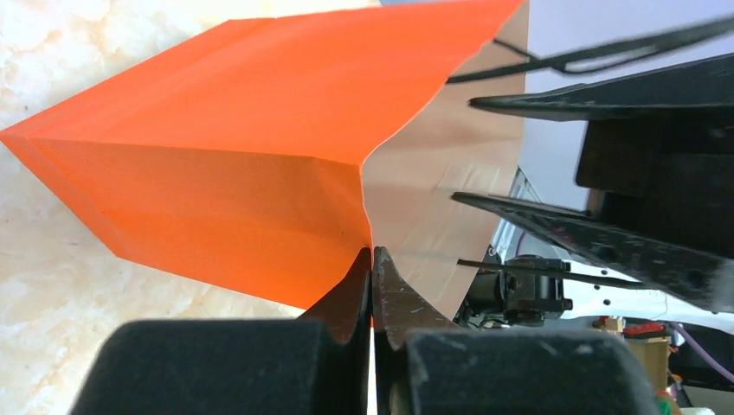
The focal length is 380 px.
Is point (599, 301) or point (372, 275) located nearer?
point (372, 275)

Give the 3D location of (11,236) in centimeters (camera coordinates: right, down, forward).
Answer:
(-26.2, 2.1, 26.9)

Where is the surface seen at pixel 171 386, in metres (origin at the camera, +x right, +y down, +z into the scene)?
(-0.016, 0.015, 0.030)

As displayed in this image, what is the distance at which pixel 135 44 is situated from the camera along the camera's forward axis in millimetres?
346

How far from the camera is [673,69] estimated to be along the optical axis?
6.11 inches

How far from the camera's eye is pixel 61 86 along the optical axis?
0.304 metres

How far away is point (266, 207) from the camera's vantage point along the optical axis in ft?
0.491

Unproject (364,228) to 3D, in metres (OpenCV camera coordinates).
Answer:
(-0.003, 0.007, 0.128)

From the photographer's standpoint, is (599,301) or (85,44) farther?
(599,301)

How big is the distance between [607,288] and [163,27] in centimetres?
56.6

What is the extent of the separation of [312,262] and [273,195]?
35 millimetres

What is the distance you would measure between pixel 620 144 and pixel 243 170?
0.190 meters

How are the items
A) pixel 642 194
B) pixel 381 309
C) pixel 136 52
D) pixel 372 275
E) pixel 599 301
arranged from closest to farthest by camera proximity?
1. pixel 381 309
2. pixel 372 275
3. pixel 642 194
4. pixel 136 52
5. pixel 599 301

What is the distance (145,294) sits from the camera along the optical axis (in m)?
0.314

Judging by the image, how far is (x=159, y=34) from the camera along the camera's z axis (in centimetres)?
36.2

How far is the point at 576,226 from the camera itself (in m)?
0.178

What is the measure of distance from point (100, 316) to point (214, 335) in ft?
1.103

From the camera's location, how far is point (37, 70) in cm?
29.6

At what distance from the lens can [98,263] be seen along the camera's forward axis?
29.8cm

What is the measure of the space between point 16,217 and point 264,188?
0.257 m

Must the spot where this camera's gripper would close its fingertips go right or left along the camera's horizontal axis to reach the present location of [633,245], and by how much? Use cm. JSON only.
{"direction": "right", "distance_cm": 11.5}

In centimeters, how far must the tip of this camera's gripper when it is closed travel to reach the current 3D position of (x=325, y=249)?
1.9

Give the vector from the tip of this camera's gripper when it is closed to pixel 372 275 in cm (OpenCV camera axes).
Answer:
(0.0, 0.2, -3.4)

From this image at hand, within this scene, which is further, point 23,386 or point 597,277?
point 597,277

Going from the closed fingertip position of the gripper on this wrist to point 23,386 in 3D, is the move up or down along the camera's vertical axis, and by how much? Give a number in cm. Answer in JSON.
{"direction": "down", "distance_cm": 10.5}

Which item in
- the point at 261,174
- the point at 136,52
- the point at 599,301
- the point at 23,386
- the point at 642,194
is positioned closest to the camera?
the point at 261,174

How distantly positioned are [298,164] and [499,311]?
0.469m
